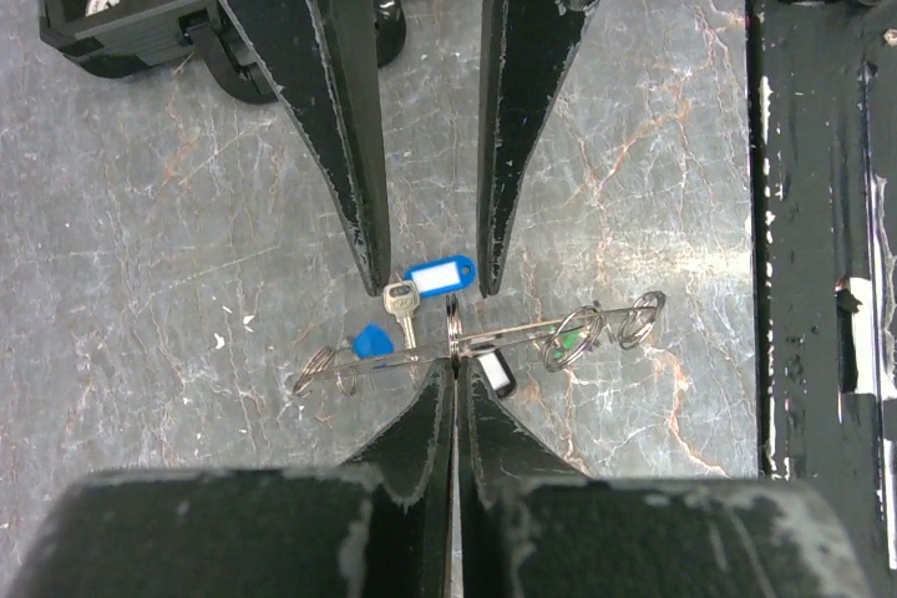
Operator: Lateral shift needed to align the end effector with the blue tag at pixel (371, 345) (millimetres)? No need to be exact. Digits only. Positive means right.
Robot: -56
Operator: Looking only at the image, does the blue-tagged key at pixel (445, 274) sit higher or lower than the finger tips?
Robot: higher
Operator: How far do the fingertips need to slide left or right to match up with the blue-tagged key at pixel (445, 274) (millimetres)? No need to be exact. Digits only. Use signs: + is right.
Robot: -9
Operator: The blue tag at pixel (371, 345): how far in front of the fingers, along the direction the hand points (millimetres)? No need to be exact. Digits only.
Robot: 120
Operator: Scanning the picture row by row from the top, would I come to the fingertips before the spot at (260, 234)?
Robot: no
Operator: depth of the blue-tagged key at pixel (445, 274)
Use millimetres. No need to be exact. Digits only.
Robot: 354
